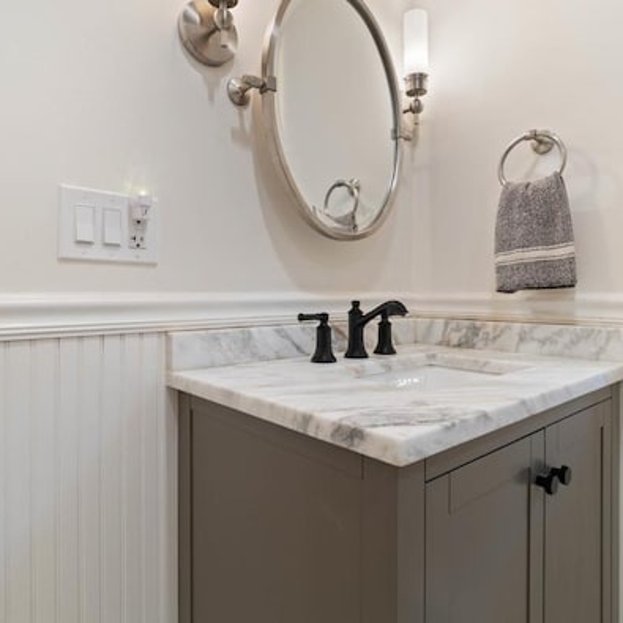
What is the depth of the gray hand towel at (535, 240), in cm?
110.2
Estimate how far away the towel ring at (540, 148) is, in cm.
117.4
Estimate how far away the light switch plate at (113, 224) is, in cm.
86.3
